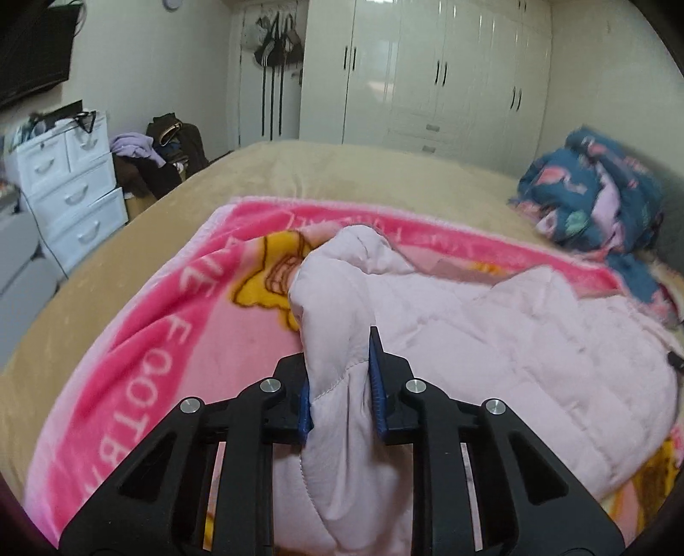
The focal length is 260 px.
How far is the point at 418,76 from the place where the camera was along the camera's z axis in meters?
1.76

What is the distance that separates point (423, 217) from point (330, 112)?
198.1cm

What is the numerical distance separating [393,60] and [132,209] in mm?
2255

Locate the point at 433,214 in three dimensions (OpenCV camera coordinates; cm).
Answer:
(24.0, -15.2, 65.1)

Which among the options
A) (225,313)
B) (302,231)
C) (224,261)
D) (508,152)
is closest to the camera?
(225,313)

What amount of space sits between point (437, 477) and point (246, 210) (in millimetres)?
541

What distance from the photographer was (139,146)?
3.278 ft

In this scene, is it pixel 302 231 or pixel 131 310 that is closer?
pixel 131 310

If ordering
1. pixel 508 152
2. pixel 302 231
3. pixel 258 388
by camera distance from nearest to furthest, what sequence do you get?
pixel 258 388, pixel 302 231, pixel 508 152

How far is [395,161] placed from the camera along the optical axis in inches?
43.52

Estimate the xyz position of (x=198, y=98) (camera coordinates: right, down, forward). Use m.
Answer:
(-1.397, -1.690, 1.866)

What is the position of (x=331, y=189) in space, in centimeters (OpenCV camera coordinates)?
(-2.8, -23.1, 71.2)

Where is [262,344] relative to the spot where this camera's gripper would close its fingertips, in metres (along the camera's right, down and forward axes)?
(-0.086, 0.044, 0.140)

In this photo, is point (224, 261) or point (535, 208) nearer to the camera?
point (224, 261)

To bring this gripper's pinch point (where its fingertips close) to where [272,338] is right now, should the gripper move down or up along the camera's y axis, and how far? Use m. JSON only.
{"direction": "down", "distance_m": 0.039}

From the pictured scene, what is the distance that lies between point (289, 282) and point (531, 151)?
2.93 m

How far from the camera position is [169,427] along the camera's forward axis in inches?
1.97

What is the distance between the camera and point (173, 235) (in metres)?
0.45

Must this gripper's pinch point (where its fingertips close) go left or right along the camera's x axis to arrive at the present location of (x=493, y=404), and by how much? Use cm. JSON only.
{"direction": "right", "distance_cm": 4.6}

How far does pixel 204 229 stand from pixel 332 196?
346 millimetres

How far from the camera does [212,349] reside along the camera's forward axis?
25.4cm

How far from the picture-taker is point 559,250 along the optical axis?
574mm

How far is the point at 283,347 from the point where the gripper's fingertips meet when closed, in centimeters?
16.2

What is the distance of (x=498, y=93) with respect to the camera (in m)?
1.72

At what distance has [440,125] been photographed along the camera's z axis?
2.03 m

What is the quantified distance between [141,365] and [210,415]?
242 mm

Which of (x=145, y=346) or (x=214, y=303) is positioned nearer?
(x=145, y=346)
